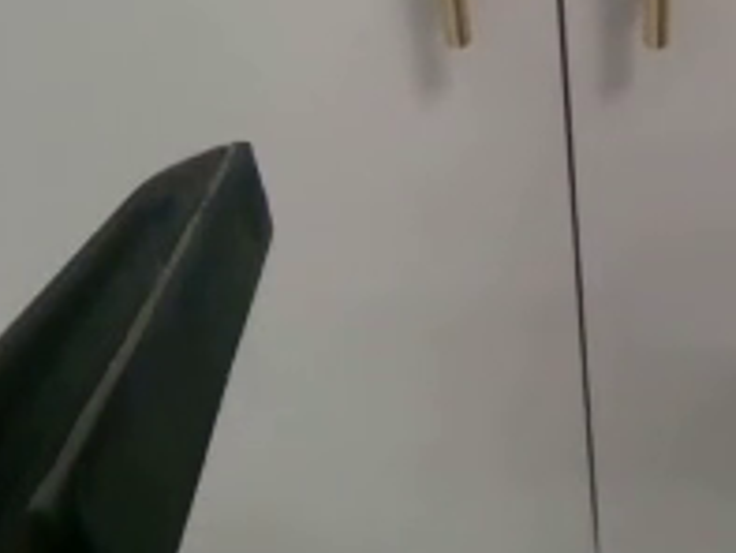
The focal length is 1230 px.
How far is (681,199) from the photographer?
0.536 m

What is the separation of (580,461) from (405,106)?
0.885 feet

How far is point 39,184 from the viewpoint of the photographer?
59.9 cm

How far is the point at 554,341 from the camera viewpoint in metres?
0.621

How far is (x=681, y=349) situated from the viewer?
0.611 meters

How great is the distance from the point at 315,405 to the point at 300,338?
0.057 m

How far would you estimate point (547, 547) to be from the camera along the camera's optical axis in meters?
0.767

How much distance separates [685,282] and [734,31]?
148 mm

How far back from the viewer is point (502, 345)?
2.064 feet

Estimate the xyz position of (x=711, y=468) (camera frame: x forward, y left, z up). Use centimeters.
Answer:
(68.1, -19.6, -11.1)

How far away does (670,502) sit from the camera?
713mm

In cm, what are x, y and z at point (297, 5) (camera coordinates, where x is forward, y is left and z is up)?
(49.5, 2.7, 10.8)

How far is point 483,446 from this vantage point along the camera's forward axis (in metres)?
0.695

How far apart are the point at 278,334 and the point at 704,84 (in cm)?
26.5

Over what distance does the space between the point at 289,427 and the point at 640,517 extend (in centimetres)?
21.6

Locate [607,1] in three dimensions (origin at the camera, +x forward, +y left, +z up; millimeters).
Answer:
(466, -93, 108)

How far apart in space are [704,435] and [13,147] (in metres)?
0.378

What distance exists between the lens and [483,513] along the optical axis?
0.747 meters
